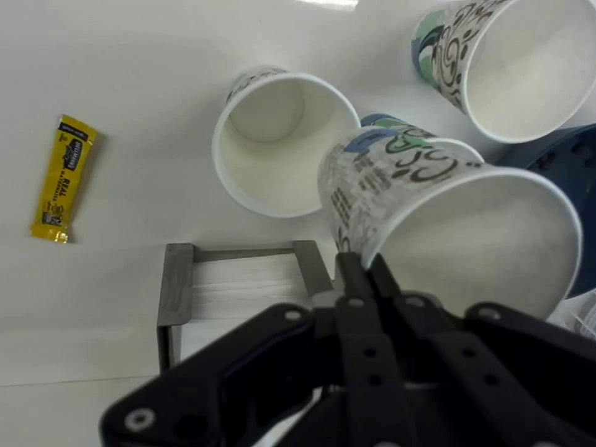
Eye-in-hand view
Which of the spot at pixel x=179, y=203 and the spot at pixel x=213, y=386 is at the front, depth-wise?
the spot at pixel x=213, y=386

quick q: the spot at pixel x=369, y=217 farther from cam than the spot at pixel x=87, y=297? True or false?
false

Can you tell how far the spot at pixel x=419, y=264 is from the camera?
0.220 m

